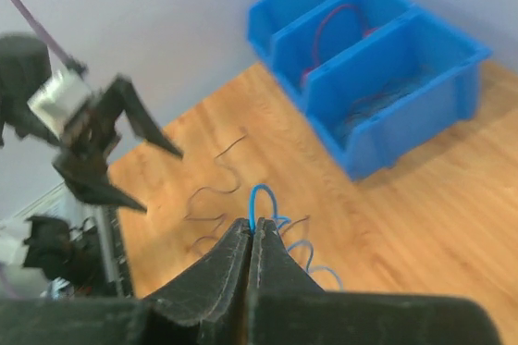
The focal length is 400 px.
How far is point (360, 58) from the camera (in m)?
0.621
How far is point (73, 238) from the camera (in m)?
0.817
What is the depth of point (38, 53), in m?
0.435
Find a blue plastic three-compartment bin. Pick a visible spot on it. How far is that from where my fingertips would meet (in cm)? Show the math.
Where the fingertips would meet: pixel (249, 229), depth ≈ 14.9 cm
Blue plastic three-compartment bin: pixel (374, 67), depth ≈ 64.2 cm
Ahead = object depth - fingertip depth = 64.2 - 14.9 = 49.3 cm
Right of the fingertips ≈ 18.3 cm
Down from the fingertips ≈ -20.3 cm
Total distance = sqrt(ahead^2 + right^2 + down^2) = sqrt(49.3^2 + 18.3^2 + (-20.3)^2) = 56.4 cm
